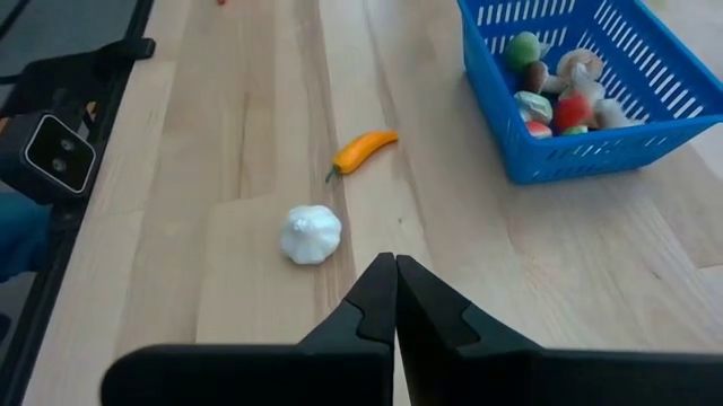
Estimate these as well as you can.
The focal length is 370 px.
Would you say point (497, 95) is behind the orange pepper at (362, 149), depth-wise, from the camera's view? no
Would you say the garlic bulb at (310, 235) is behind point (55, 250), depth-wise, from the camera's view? no
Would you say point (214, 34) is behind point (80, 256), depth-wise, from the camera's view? yes
